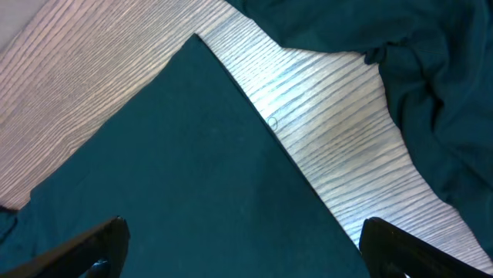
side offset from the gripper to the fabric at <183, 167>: 3.0 inches left
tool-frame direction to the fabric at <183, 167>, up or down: down
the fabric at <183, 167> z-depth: 12.1 inches
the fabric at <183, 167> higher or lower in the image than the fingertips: higher
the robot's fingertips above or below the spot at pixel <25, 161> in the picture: below
